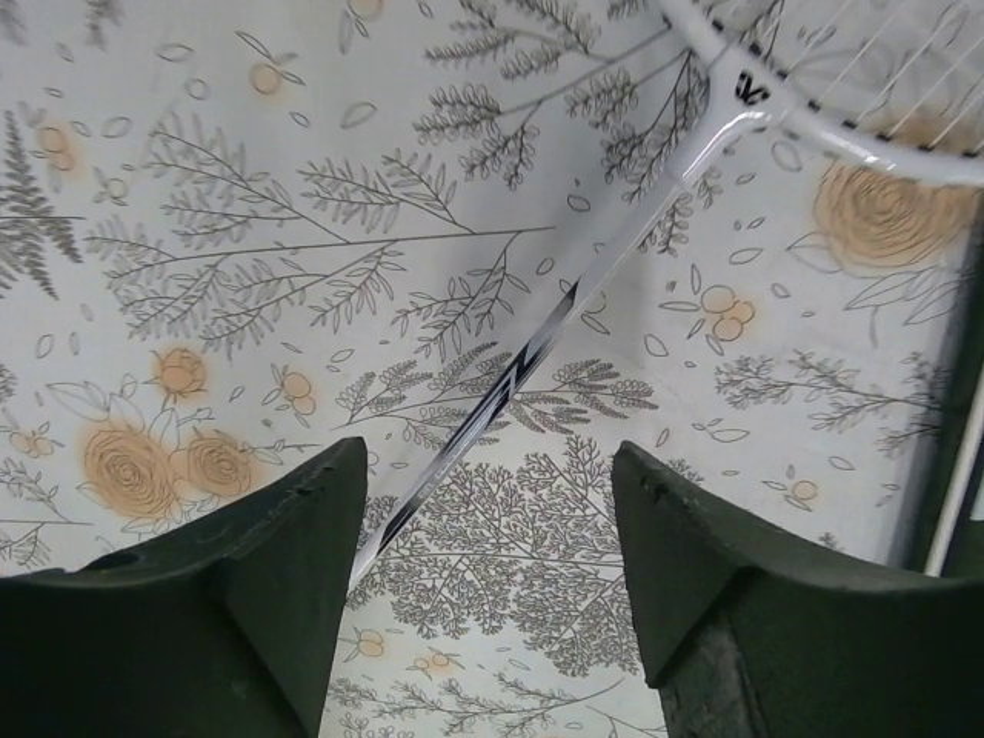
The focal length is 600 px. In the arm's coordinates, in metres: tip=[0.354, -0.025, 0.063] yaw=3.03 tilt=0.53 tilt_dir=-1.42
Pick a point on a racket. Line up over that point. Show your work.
Racket: at (872, 83)
Going straight down, the gripper lands at: (508, 390)
Gap right in the image ≈ 0.091 m
Gap up in the image ≈ 0.089 m
Image right, in the arm's axes = (cos(yaw), sin(yaw)) = (cos(3.03), sin(3.03)) = (-0.994, 0.111)
Image up, in the arm's axes = (-sin(yaw), cos(yaw)) = (-0.111, -0.994)
Move = gap right × image right + gap up × image up = 0.091 × (-0.994, 0.111) + 0.089 × (-0.111, -0.994) = (-0.100, -0.078) m
Goal = tip + move = (0.354, -0.025) + (-0.100, -0.078) = (0.254, -0.103) m
Length of the move = √((-0.100)² + (-0.078)²) = 0.127 m
Lined up to begin with (within 0.02 m)? 0.127 ≥ 0.02, so no
